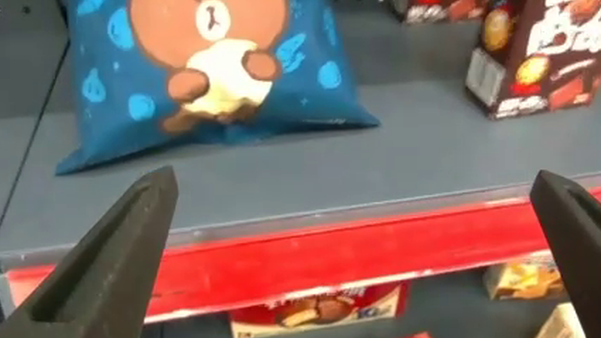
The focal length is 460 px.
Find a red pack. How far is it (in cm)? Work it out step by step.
Position in the image: (347, 306)
Opposite edges: (230, 324), (405, 297)
Apparent size = sqrt((405 - 230)^2 + (324 - 297)^2) = 177 px
True size: about 25.0 cm
Depth = focal length * true size / apparent size = 460 * 25.0 / 177 = 65.0 cm
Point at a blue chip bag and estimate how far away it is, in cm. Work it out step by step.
Position in the image: (211, 65)
Opposite edges: (72, 57), (332, 17)
Apparent size = sqrt((332 - 72)^2 + (57 - 17)^2) = 263 px
True size: about 15.3 cm
Depth = focal length * true size / apparent size = 460 * 15.3 / 263 = 26.8 cm
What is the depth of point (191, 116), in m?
0.270
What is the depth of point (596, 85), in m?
0.342
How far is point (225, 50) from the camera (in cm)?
25.4
